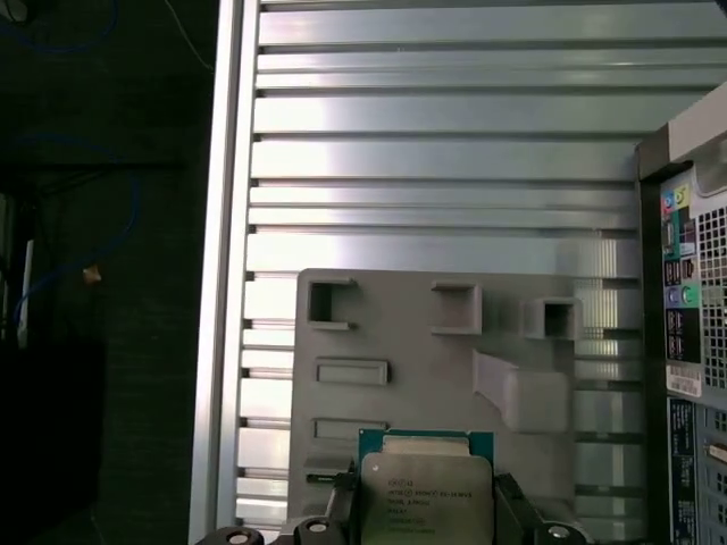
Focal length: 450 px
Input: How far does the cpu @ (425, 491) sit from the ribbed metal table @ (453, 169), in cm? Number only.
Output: 28.6
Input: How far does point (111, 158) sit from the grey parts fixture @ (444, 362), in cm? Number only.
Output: 128.2
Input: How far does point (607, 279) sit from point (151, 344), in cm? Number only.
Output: 115.5
